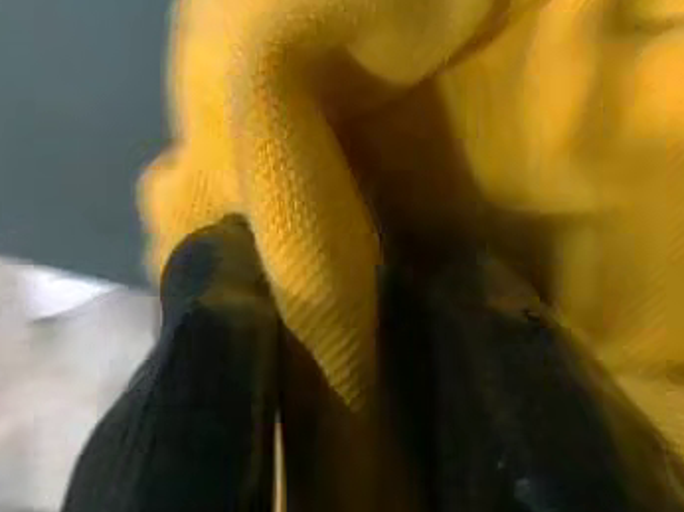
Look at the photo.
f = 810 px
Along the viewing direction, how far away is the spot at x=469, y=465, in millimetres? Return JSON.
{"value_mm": 66}
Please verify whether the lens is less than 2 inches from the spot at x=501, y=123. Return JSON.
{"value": false}
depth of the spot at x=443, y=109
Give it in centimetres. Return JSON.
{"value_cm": 9.4}
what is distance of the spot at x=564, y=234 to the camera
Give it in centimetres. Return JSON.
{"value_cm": 9.5}
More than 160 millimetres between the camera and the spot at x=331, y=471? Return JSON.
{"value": false}
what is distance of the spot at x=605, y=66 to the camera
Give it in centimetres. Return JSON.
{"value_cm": 9.0}
